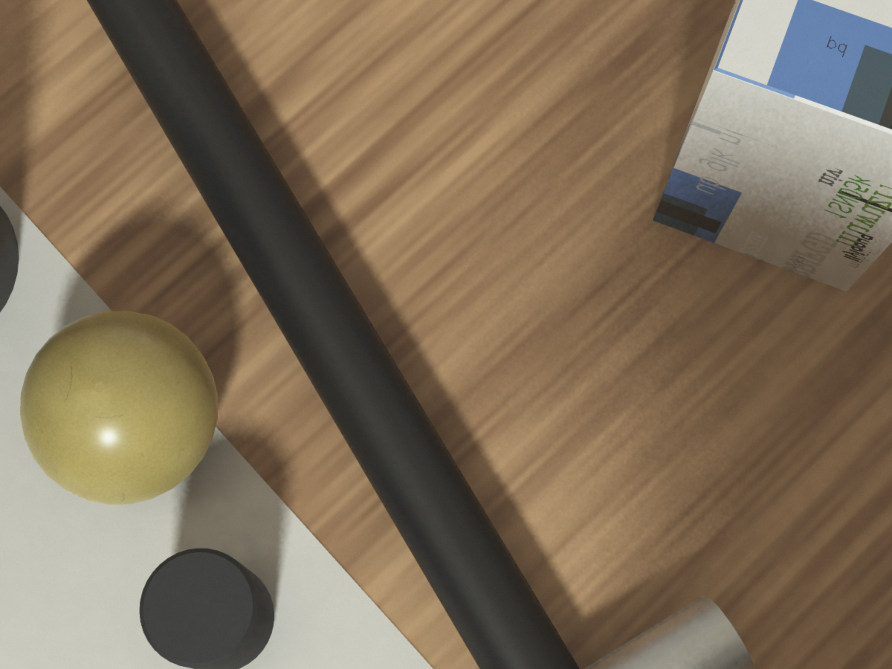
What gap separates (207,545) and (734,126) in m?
0.20

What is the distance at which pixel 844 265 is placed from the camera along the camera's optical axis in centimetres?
47.6

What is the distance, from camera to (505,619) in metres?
0.45

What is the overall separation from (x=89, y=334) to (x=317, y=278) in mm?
71

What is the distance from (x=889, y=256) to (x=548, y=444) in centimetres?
12.5

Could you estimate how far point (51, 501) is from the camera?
1.578 feet

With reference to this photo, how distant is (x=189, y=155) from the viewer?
19.13 inches

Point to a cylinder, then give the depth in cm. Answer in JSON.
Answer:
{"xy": [206, 611], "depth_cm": 42.9}

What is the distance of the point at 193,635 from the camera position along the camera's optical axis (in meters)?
0.43

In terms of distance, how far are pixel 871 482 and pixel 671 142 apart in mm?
125

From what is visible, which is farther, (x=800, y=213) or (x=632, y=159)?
(x=632, y=159)

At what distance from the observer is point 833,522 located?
1.573ft

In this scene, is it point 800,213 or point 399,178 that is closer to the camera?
point 800,213

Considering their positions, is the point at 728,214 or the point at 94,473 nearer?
the point at 94,473

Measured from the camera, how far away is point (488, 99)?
1.683 feet

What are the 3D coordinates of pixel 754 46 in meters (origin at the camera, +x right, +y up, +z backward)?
(0.076, 0.071, -0.387)

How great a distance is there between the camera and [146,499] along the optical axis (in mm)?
454

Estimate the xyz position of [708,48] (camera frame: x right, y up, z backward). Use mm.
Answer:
(87, 94, -517)
